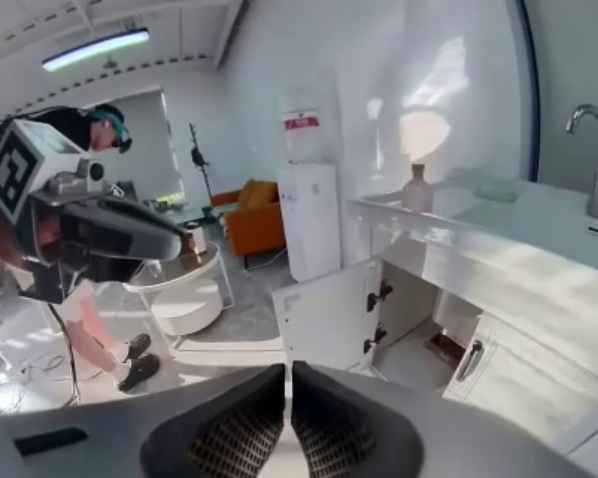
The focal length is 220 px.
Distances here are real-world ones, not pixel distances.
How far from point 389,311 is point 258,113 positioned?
246.3cm

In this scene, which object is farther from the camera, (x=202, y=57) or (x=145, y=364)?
(x=202, y=57)

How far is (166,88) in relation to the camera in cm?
310.6

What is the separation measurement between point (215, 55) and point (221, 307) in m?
3.966

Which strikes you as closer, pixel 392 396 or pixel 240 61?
pixel 392 396

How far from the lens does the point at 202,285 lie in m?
1.393

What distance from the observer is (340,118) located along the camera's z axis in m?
1.219

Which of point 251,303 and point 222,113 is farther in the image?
point 222,113

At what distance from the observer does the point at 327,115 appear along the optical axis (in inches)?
50.28

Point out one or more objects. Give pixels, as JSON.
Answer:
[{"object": "cabinet", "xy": [545, 389]}]

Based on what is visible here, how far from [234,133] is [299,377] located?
4127 millimetres

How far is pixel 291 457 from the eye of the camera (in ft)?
1.909

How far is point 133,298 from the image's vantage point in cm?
168.2

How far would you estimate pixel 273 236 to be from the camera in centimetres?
201.2

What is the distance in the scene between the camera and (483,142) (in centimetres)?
59.9

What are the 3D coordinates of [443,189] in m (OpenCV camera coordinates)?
(0.495, -0.172, 0.693)

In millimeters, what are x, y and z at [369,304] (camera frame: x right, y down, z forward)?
(194, 180, 590)

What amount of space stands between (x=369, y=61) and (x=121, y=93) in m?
4.192
